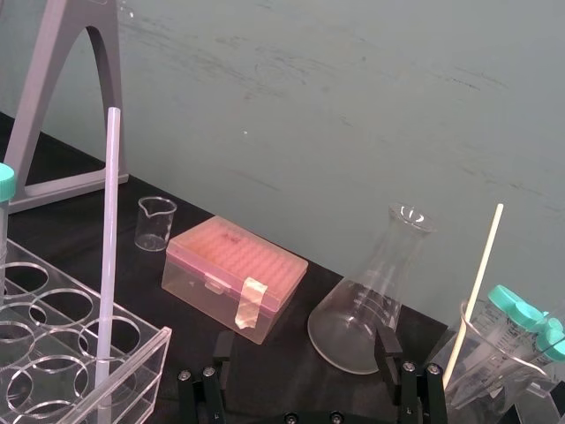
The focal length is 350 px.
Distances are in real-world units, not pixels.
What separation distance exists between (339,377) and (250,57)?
593mm

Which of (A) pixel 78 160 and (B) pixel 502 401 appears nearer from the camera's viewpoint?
(B) pixel 502 401

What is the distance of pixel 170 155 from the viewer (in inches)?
31.57

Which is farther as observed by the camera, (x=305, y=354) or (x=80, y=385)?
(x=305, y=354)

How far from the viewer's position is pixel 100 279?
32.1cm

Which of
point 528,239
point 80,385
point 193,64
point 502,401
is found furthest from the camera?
point 193,64

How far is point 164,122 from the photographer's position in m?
0.780

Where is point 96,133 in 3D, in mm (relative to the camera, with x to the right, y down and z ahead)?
(-463, -205, 844)

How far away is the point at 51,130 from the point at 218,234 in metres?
0.800

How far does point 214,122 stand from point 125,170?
291mm

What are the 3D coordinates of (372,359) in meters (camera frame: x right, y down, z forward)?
(0.077, 0.127, 0.311)

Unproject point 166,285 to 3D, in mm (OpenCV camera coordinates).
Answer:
(-114, 65, 332)

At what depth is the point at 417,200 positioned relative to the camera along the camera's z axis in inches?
25.80

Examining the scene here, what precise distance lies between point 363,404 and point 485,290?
1.588 ft

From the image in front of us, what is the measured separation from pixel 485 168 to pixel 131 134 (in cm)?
75.6

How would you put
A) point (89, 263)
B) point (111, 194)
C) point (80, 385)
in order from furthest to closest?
1. point (89, 263)
2. point (80, 385)
3. point (111, 194)

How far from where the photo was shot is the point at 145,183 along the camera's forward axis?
0.513 meters

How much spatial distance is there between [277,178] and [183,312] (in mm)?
456

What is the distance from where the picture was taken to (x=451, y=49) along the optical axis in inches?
22.23

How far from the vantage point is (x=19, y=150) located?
13.40 inches

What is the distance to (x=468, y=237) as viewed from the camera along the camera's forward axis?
0.645 metres

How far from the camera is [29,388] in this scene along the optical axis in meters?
0.220

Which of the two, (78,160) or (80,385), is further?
(78,160)
